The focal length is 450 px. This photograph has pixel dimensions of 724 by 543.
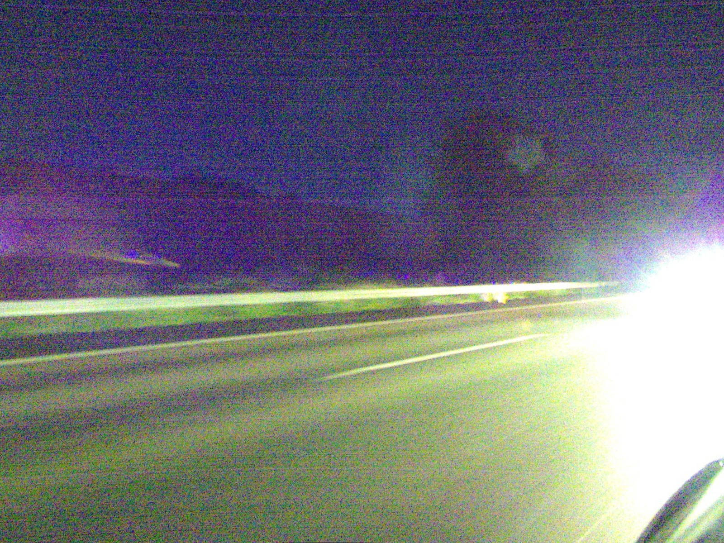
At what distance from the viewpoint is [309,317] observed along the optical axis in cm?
1351

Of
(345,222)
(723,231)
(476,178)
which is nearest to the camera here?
(345,222)

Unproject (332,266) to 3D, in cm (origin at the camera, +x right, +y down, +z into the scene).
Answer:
(-156, -26, 2300)

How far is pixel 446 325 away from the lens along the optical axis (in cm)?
1216

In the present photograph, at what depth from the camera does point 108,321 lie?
1110 cm

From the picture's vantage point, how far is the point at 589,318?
14317 millimetres

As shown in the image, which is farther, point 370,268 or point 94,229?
point 370,268

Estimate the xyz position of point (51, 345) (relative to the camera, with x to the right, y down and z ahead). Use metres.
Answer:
(-5.96, 1.37, 8.26)

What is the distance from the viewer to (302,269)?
20.9 meters

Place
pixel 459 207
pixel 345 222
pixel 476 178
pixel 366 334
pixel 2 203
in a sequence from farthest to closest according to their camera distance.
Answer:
pixel 459 207 → pixel 476 178 → pixel 345 222 → pixel 2 203 → pixel 366 334

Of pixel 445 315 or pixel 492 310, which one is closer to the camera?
pixel 445 315

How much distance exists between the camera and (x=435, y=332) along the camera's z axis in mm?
10899

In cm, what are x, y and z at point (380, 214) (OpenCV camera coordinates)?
(101, -310, 2549)

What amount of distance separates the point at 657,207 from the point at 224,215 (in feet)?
167

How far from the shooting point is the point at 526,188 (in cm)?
2919

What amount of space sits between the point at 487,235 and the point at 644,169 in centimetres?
2884

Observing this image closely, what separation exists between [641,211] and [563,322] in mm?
44322

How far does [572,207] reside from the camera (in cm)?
3990

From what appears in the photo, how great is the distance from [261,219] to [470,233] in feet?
53.7

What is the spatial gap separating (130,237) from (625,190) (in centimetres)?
4759

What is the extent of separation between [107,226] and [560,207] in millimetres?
29645

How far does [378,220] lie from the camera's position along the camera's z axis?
25.3 metres

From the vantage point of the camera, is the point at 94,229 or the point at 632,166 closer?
the point at 94,229
